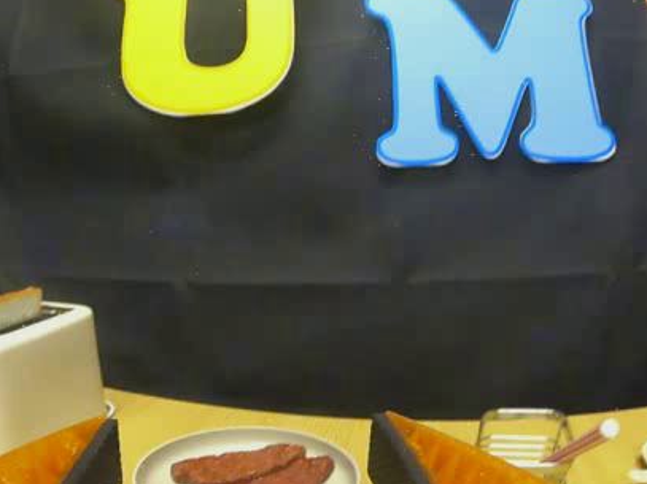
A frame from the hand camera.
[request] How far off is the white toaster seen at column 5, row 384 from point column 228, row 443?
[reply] 8.5in
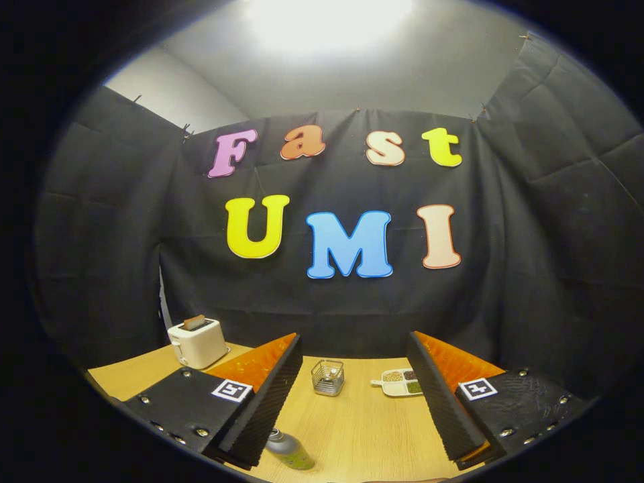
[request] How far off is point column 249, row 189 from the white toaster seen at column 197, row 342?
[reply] 29.6in
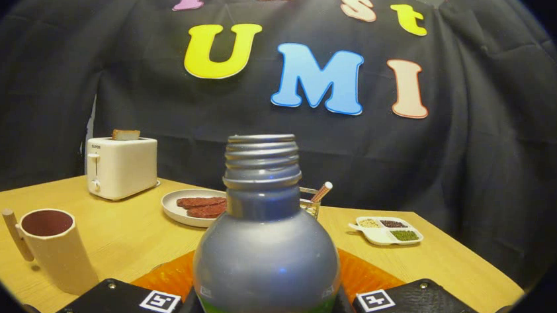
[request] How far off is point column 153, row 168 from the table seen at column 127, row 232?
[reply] 12.3in
